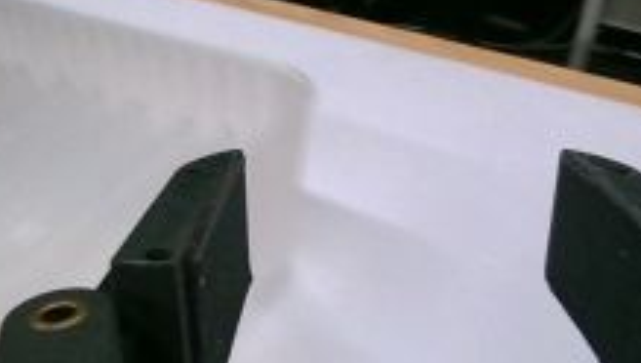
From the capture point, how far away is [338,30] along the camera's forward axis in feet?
1.766

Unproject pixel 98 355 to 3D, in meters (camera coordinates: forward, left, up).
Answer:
(0.063, 0.022, -0.017)

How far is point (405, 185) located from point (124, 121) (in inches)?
5.91

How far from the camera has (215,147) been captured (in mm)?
289

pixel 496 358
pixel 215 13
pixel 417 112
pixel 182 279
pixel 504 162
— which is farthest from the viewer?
pixel 215 13

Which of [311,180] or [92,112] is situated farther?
[311,180]

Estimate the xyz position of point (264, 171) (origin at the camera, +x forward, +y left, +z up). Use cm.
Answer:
(23.4, 2.0, 0.4)

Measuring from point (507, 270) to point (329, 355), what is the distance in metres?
0.098

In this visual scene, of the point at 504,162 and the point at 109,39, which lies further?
the point at 504,162

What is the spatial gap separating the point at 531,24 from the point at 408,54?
4.906ft

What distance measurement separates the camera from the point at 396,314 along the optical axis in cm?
27.6

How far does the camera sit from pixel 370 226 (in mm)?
322

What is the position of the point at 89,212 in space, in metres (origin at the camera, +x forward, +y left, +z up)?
(0.303, 0.108, -0.014)

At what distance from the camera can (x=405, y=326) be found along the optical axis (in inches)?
10.69

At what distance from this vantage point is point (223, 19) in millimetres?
534

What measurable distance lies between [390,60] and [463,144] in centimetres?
12.0

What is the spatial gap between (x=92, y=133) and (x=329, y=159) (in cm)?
12.9

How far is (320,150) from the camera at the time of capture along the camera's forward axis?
1.232 feet

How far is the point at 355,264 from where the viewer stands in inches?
11.82

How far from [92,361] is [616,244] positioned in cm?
6.5

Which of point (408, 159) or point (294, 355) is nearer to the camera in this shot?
point (294, 355)

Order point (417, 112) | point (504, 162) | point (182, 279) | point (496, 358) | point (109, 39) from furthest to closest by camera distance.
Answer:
point (417, 112) > point (504, 162) > point (109, 39) > point (496, 358) > point (182, 279)

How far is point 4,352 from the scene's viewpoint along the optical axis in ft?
0.209
